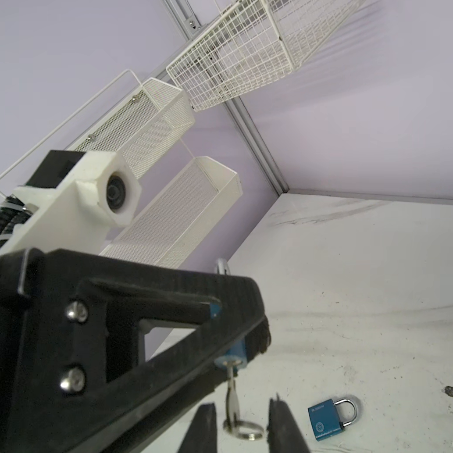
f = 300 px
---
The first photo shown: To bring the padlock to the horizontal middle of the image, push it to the left.
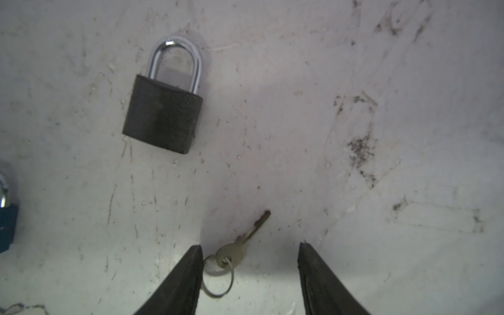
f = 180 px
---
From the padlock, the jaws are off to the right as seen in the photo.
